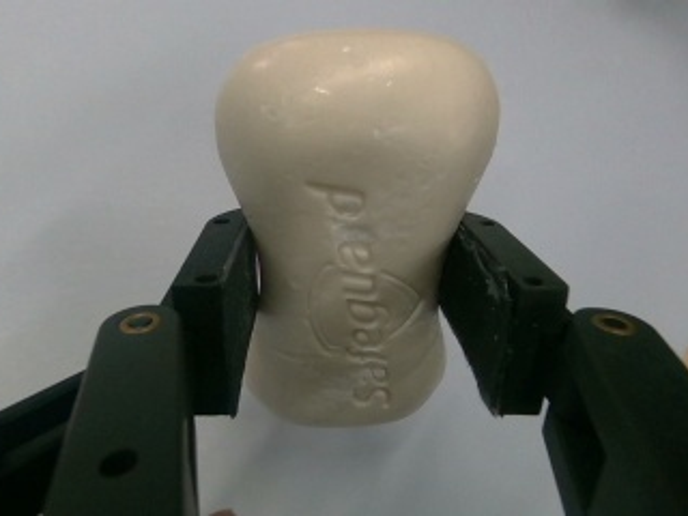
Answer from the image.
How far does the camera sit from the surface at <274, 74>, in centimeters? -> 8.1 centimeters
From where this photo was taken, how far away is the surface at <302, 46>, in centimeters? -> 8.3 centimeters
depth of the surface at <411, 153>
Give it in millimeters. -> 82 millimeters
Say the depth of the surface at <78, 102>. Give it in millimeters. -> 177 millimeters
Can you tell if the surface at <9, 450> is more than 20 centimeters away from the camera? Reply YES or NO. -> NO
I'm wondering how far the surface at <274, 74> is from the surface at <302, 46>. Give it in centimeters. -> 0.8 centimeters
